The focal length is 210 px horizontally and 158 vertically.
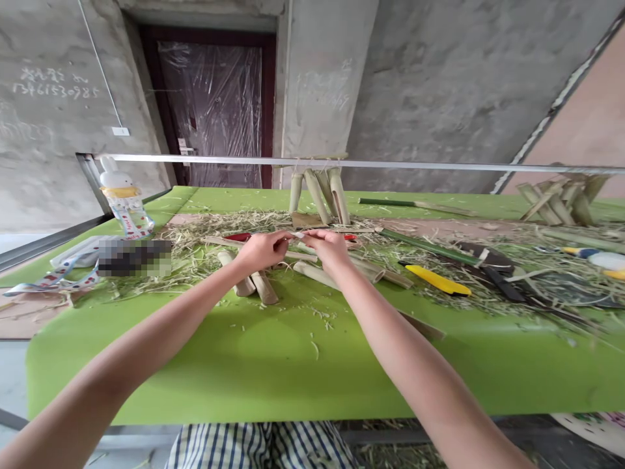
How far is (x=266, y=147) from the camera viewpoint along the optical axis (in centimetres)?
186.8

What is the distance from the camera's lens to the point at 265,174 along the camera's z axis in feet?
6.334

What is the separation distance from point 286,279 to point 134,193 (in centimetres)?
51.0

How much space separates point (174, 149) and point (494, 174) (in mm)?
3789

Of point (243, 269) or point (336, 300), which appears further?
point (336, 300)

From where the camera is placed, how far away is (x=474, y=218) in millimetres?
1030

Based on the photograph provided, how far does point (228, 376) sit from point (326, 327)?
15.0 centimetres

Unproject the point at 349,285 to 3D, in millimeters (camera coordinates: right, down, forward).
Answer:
(52, 100, 320)

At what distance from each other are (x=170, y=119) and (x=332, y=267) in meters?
2.169

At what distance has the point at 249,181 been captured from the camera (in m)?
2.079

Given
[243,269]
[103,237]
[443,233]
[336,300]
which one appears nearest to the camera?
[243,269]

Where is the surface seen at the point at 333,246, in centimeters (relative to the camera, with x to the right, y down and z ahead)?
(3.1, 2.4, 34.2)

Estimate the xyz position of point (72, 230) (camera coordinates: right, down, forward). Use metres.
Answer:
(-0.784, -0.016, 0.558)

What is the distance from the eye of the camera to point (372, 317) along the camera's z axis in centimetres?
29.8

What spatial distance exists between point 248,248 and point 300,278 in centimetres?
15.5

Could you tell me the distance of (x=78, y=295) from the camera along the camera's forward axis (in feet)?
0.994

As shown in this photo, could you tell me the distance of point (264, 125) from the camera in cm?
176.6

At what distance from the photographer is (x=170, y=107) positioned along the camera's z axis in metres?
1.497

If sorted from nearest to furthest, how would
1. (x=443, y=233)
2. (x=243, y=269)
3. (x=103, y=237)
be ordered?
1. (x=243, y=269)
2. (x=103, y=237)
3. (x=443, y=233)

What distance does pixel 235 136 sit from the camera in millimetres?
1813

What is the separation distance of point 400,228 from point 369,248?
0.261 m

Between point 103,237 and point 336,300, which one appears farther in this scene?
point 103,237

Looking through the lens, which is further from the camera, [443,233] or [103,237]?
[443,233]
